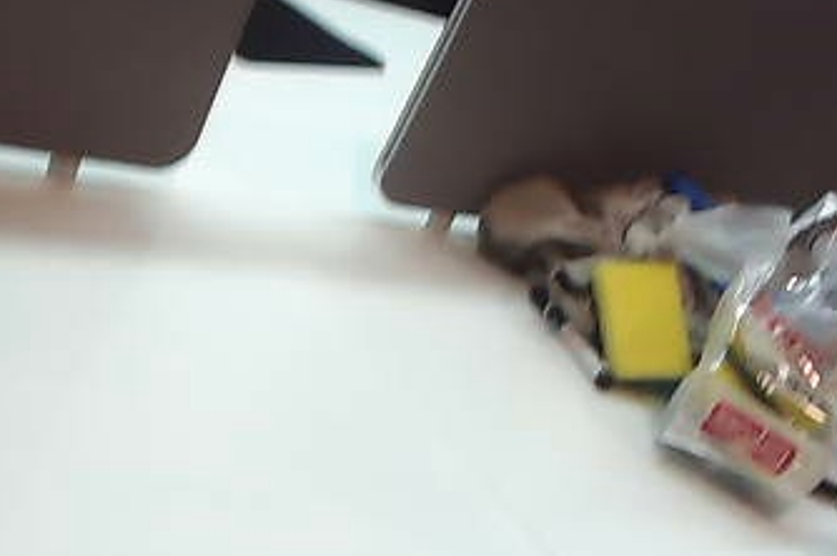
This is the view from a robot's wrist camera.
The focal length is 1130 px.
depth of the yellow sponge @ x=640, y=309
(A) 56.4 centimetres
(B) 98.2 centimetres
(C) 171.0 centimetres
(B) 98.2 centimetres
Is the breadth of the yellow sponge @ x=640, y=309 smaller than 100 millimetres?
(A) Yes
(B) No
(A) Yes
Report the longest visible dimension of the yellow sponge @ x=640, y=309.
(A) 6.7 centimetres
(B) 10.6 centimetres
(B) 10.6 centimetres
